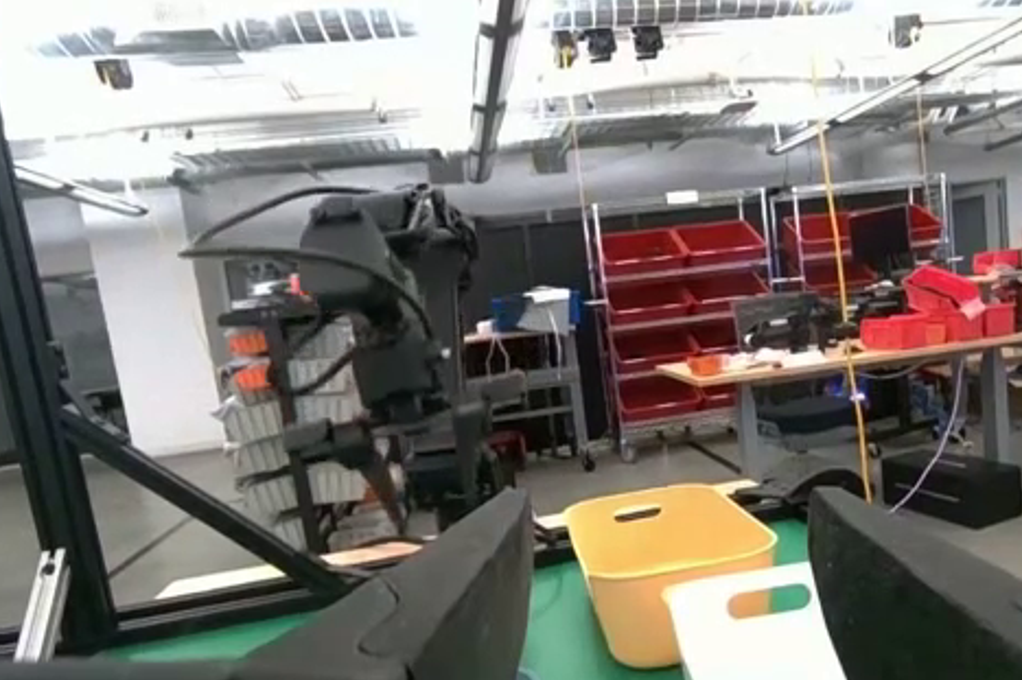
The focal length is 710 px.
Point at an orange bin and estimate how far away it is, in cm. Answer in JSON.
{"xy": [664, 536], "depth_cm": 65.3}
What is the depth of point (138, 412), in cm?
498.3
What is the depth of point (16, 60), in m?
3.563
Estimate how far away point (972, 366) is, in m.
3.264
